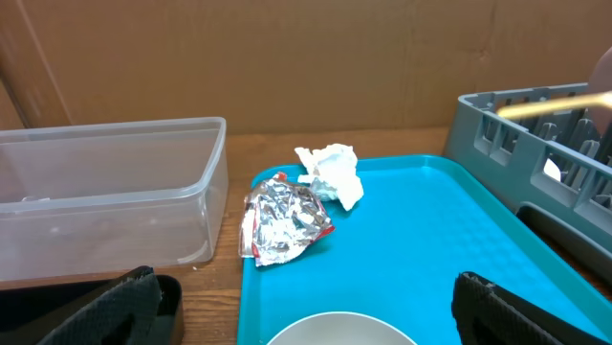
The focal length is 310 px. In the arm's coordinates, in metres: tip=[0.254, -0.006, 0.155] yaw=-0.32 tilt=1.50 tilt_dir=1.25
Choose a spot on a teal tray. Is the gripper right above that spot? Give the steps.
Teal tray: at (427, 229)
Spot straight below the gripper: below the image
Gap right in the image ≈ 0.136 m
Gap up in the image ≈ 0.212 m
Image right, in the arm's axes = (cos(yaw), sin(yaw)) = (cos(-0.32), sin(-0.32)) = (0.949, -0.315)
Image up, in the arm's axes = (-sin(yaw), cos(yaw)) = (0.315, 0.949)
Move = gap right · image right + gap up · image up = 0.136 · (0.949, -0.315) + 0.212 · (0.315, 0.949) = (0.196, 0.158) m
Goal = tip + move = (0.254, -0.006) + (0.196, 0.158) = (0.450, 0.152) m
Length of the move = √(0.196² + 0.158²) = 0.252 m
Lined up (within 0.02 m)? 0.252 ≥ 0.02, so no
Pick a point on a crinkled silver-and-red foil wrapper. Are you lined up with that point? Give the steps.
Crinkled silver-and-red foil wrapper: at (285, 220)
Spot straight below the gripper: below the image
Gap right in the image ≈ -0.024 m
Gap up in the image ≈ 0.188 m
Image right, in the arm's axes = (cos(yaw), sin(yaw)) = (cos(-0.32), sin(-0.32)) = (0.949, -0.315)
Image up, in the arm's axes = (-sin(yaw), cos(yaw)) = (0.315, 0.949)
Move = gap right · image right + gap up · image up = -0.024 · (0.949, -0.315) + 0.188 · (0.315, 0.949) = (0.036, 0.186) m
Goal = tip + move = (0.254, -0.006) + (0.036, 0.186) = (0.290, 0.180) m
Length of the move = √(0.036² + 0.186²) = 0.189 m
Lined up (within 0.02 m)? 0.189 ≥ 0.02, so no
